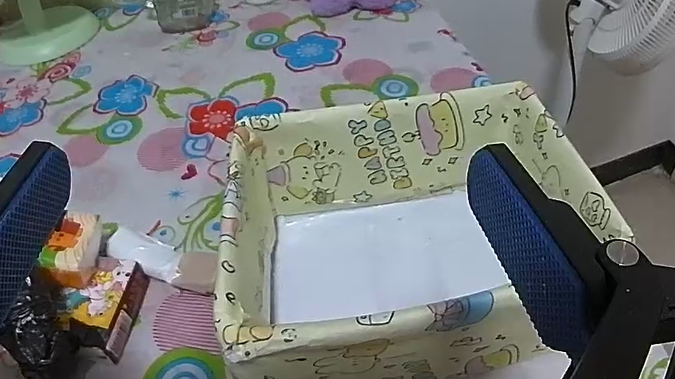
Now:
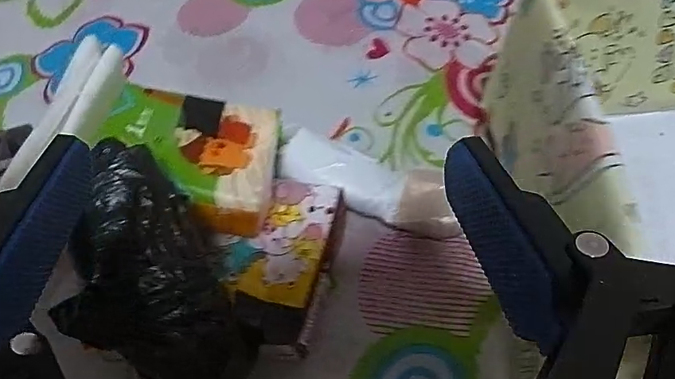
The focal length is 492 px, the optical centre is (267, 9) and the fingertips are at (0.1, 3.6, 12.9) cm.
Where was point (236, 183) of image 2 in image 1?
[66, 256]
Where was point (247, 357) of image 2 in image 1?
[71, 353]
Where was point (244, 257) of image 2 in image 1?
[77, 300]
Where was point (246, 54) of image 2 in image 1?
[102, 180]
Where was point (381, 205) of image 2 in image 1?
[163, 272]
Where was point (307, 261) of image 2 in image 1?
[111, 302]
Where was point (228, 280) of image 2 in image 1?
[66, 312]
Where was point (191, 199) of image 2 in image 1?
[41, 264]
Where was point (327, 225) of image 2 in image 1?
[125, 282]
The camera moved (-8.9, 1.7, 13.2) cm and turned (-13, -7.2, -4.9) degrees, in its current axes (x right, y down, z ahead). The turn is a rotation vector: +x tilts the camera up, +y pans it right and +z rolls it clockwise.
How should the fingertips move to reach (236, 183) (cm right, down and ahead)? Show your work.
Same point in image 1: (66, 256)
Lens distortion: too large to triangulate
Estimated depth ≈ 17.2 cm
Right of the camera ≈ -1.2 cm
Down from the camera ≈ 6.4 cm
From the fingertips = (right, down, depth) - fingertips = (-1.2, 6.4, 17.2) - (0.1, 3.6, 12.9) = (-1.3, 2.8, 4.3) cm
Would closing now pinch that exact spot? no
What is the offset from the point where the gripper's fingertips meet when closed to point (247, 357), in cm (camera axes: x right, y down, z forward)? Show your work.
Same point in image 1: (71, 353)
Lens distortion: too large to triangulate
Estimated depth ≈ 12.8 cm
Right of the camera ≈ -0.7 cm
Down from the camera ≈ 11.1 cm
From the fingertips = (right, down, depth) - fingertips = (-0.7, 11.1, 12.8) - (0.1, 3.6, 12.9) = (-0.8, 7.5, -0.1) cm
Would closing now pinch that exact spot? no
